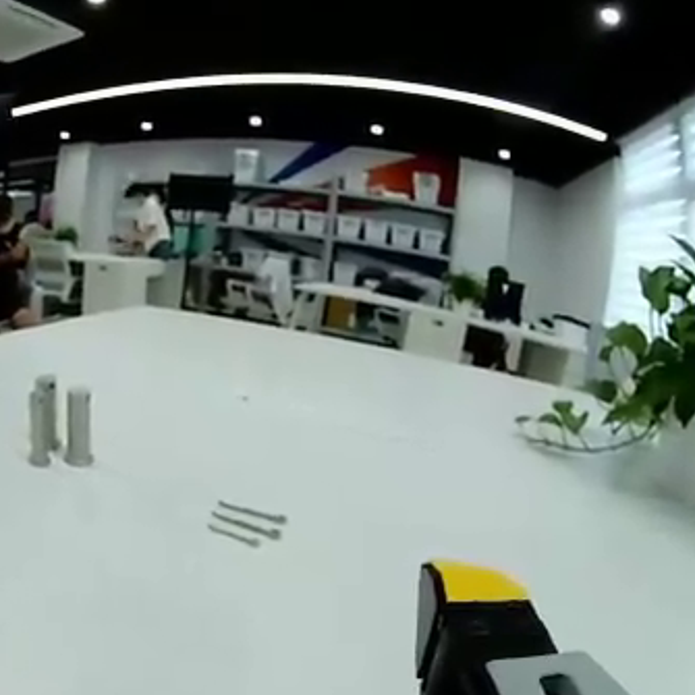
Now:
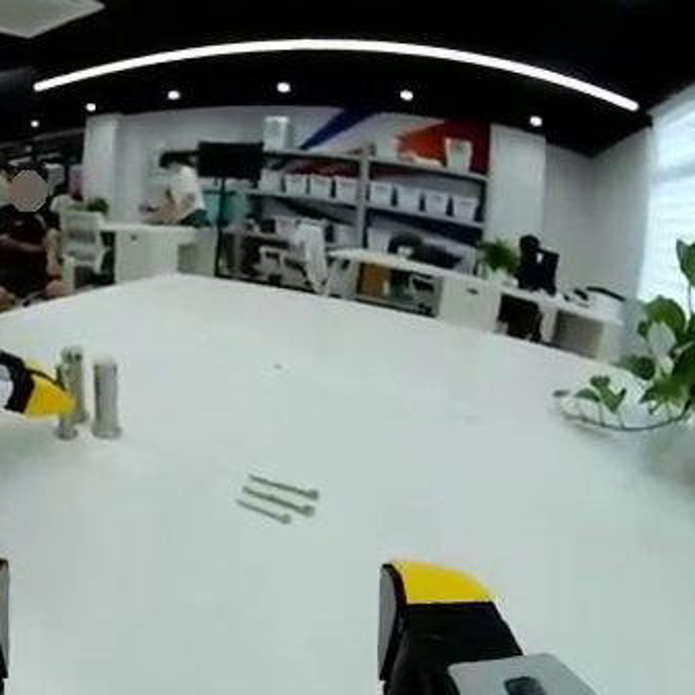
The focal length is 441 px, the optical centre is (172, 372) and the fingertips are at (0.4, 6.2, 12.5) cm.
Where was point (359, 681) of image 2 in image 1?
[339, 693]
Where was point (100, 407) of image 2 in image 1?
[73, 435]
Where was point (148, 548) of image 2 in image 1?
[120, 569]
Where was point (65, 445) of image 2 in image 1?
[37, 471]
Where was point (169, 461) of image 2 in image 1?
[139, 487]
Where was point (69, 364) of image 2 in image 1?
[43, 392]
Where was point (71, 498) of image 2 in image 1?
[42, 520]
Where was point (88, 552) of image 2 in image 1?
[60, 572]
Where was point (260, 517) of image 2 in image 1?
[229, 541]
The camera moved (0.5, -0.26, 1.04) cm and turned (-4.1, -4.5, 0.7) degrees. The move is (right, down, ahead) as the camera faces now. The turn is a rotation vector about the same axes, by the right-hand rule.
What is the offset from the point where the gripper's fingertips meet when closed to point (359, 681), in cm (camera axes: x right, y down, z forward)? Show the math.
In image 1: (339, 693)
Lens distortion: large, but it mostly cancels out here
Corrected for the turn = (339, 693) rotated by (4.1, 4.5, -0.7) degrees = (374, 654)
Shift in y = 654 − 681 = -27 px
Pixels from centre = 654 − 372 = 282 px
Depth = (focal length × move down − pixels from centre × move ahead) / shift = (441 × (-0.26) − 282 × 1.04) / (-27) = (-114.66 − 293.28) / (-27) = -407.94 / (-27) = 15.1 cm
Right of the camera ≈ 8.5 cm
Down from the camera ≈ 14.1 cm
From the fingertips = (right, down, depth) − fingertips = (8.5, 14.1, 15.1) − (0.4, 6.2, 12.5) = (8.1, 7.9, 2.6) cm
Between the fingers? no
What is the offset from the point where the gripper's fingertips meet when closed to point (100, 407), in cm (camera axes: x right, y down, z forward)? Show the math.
In image 1: (73, 435)
Lens distortion: too large to triangulate
Estimated depth ≈ 35.1 cm
Right of the camera = (x − centre x) × depth / focal length = (100 − 172) × 35.1 / 441 = -5.7 cm
Down from the camera = (y − centre y) × depth / focal length = (407 − 372) × 35.1 / 441 = 2.8 cm
From the fingertips = (right, down, depth) − fingertips = (-5.7, 2.8, 35.1) − (0.4, 6.2, 12.5) = (-6.1, -3.4, 22.6) cm
Between the fingers? no
